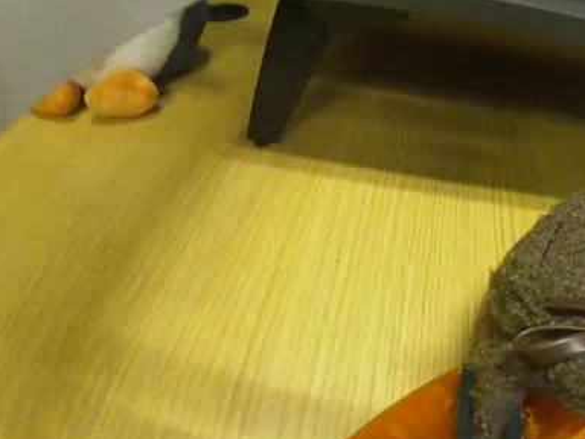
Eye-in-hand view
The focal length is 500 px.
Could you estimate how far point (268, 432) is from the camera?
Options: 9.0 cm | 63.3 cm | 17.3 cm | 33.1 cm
17.3 cm

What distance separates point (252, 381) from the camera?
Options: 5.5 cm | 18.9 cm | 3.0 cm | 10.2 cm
18.9 cm

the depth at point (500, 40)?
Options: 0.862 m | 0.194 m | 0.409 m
0.409 m

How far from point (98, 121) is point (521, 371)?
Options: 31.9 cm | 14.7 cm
31.9 cm

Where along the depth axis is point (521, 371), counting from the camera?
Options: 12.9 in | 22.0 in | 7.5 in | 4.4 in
4.4 in

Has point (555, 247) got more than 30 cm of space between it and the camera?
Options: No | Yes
No

